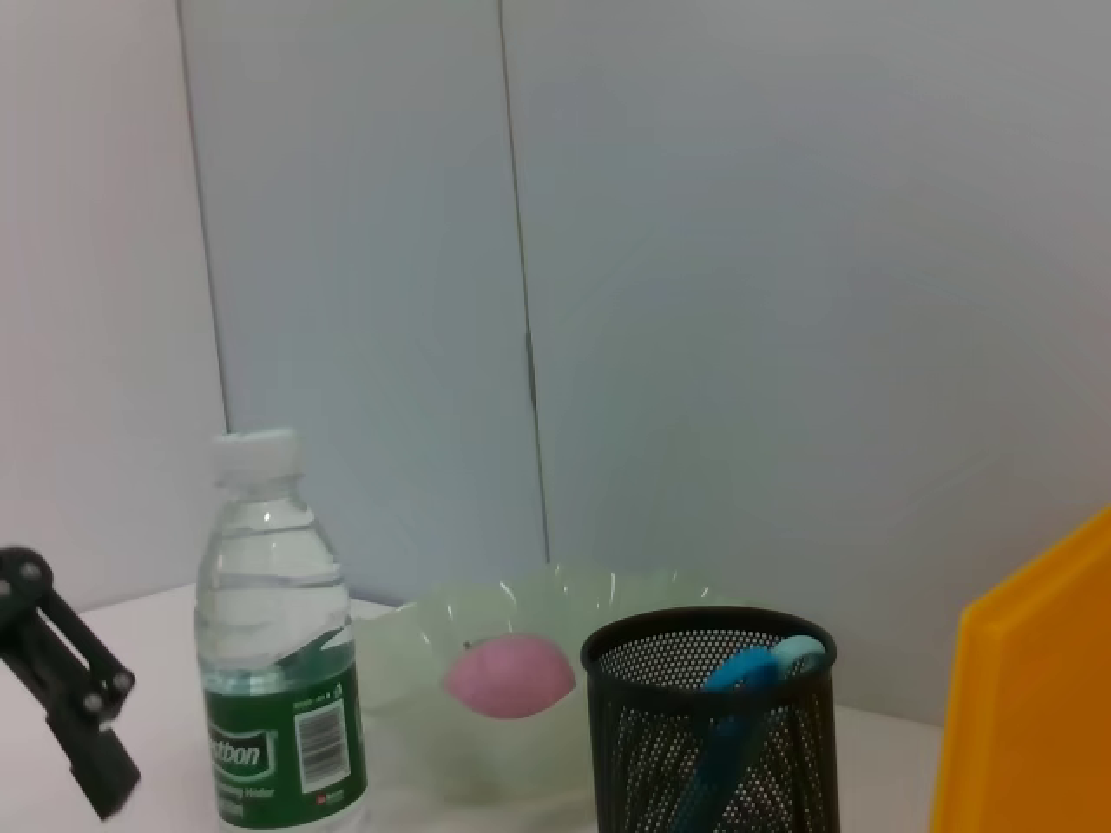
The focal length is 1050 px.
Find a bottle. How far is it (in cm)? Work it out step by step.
Location: (275, 646)
Endpoints: (196, 642), (350, 627)
Span in pixels = sqrt((350 - 196)**2 + (642 - 627)**2) = 155 px
Physical span ~ 5.8 cm
Depth = focal length * physical span / span in pixels = 1050 * 5.8 / 155 = 39.3 cm
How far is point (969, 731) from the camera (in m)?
0.30
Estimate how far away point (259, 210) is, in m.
0.84
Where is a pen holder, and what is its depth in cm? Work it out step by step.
Location: (691, 759)
Endpoints: (591, 720), (832, 720)
Span in pixels = 832 - 591 = 241 px
Physical span ~ 7.4 cm
Depth = focal length * physical span / span in pixels = 1050 * 7.4 / 241 = 32.2 cm
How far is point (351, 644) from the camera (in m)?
0.43
